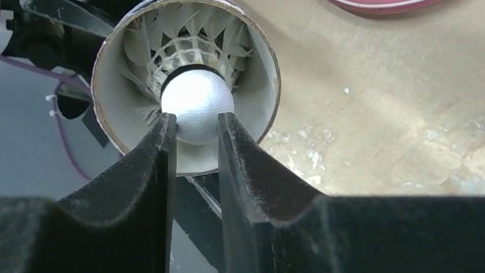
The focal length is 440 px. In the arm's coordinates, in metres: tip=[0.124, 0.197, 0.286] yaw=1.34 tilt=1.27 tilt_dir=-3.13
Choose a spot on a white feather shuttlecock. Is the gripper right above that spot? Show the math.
White feather shuttlecock: at (186, 34)
Spot straight below the gripper: (197, 119)
Offset right in the picture ≈ -0.018 m
Offset up in the picture ≈ 0.040 m
Picture right, in the arm's axes = (cos(yaw), sin(yaw)) = (cos(1.34), sin(1.34)) = (0.229, 0.973)
Picture up, in the arm's axes = (-sin(yaw), cos(yaw)) = (-0.973, 0.229)
Move = offset right * picture right + offset up * picture up = -0.018 * (0.229, 0.973) + 0.040 * (-0.973, 0.229) = (-0.043, -0.008) m
Target = tip + move = (0.124, 0.197) + (-0.043, -0.008) = (0.081, 0.189) m
Length of the move = sqrt((-0.043)^2 + (-0.008)^2) = 0.044 m
Lined up (within 0.02 m)? 0.044 >= 0.02, so no
